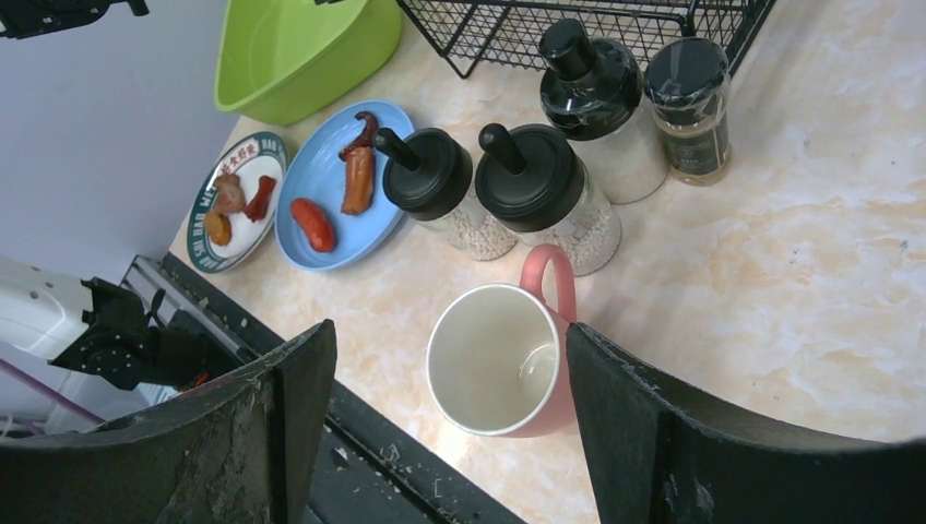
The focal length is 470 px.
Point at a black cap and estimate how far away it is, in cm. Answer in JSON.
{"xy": [532, 169], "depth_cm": 26.9}
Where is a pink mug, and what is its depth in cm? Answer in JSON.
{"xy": [496, 346], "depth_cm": 31.1}
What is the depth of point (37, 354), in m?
0.422
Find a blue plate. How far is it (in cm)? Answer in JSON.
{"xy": [313, 180], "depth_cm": 55.3}
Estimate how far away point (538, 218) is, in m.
0.273
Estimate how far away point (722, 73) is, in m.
0.239
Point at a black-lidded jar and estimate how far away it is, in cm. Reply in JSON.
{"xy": [686, 90], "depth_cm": 24.4}
